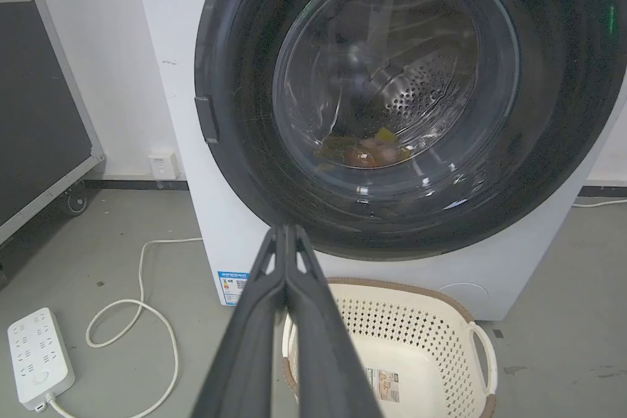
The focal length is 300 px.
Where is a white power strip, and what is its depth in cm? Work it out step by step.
Position in the image: (40, 357)
Endpoints: (14, 368), (66, 351)
Size in the image = sqrt((66 - 14)^2 + (368 - 351)^2) = 55 px
Physical size: about 11.1 cm
Distance from the camera = focal length * physical size / size in the image = 300 * 11.1 / 55 = 60.5 cm
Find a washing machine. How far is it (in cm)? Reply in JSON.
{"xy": [394, 122], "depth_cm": 45.1}
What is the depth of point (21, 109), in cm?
82.9
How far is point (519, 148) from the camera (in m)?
0.379
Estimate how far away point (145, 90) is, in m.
1.000
